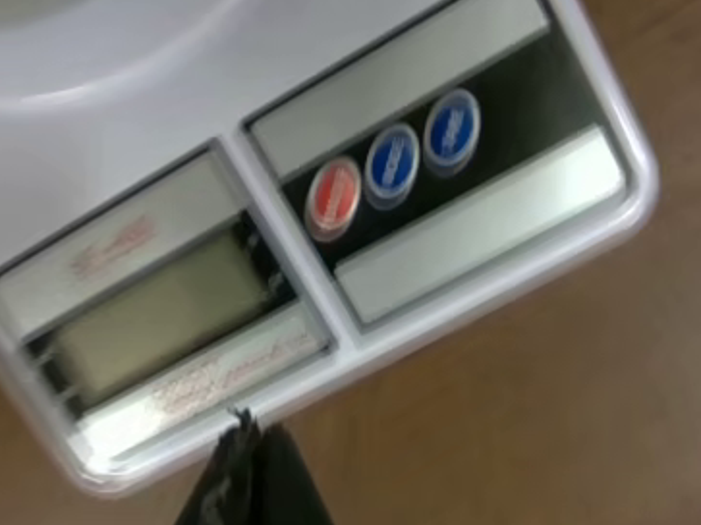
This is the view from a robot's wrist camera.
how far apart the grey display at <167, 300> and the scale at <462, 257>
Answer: Best guess: 6.8 cm.
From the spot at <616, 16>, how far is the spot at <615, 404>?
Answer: About 9.2 cm.
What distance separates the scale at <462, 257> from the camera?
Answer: Looks like 14.3 cm.
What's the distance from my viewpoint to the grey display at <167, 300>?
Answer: The grey display at <167, 300> sits about 14.2 cm away.
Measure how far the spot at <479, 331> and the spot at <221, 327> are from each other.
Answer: About 6.4 cm.
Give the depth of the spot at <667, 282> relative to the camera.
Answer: Around 15.9 cm.
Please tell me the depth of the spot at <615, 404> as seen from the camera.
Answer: It's roughly 16.3 cm from the lens.
